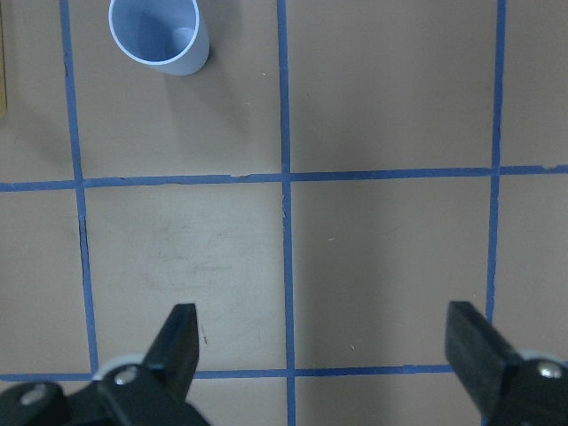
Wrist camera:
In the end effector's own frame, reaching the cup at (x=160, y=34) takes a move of 16.0 cm left, 16.6 cm up and 32.3 cm forward.
